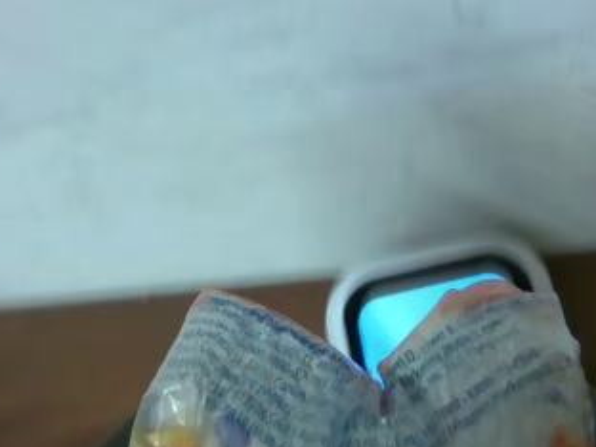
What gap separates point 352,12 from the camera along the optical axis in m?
0.215

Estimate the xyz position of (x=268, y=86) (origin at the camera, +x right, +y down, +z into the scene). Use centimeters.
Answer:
(-1.1, -5.5, 24.6)

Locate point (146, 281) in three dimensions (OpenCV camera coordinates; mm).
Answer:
(-86, 33, 370)

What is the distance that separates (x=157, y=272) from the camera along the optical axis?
0.360 metres

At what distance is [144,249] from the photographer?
0.343 metres

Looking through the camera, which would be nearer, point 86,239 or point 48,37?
point 48,37

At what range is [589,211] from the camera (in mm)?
292

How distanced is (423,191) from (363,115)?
0.056 metres

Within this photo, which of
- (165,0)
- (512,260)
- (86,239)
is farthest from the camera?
(86,239)

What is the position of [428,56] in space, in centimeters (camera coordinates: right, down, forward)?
(5.0, -6.3, 22.7)

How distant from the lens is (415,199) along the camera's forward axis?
29.4 cm

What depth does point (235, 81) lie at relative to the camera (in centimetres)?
24.5

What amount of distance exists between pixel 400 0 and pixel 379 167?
0.086 m

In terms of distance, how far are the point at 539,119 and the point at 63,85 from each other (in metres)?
0.194

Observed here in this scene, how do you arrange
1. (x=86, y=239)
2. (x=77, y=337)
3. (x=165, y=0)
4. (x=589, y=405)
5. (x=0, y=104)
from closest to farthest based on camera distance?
(x=589, y=405)
(x=165, y=0)
(x=0, y=104)
(x=86, y=239)
(x=77, y=337)

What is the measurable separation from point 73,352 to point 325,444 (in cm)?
34.6

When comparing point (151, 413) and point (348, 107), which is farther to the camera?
point (348, 107)

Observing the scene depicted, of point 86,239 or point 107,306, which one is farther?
point 107,306

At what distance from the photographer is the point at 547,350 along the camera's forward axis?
73mm

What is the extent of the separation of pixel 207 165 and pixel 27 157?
8.0 centimetres

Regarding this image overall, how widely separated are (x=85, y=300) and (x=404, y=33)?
0.863 feet

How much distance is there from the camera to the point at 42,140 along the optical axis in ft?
0.922

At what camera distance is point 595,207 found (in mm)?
289
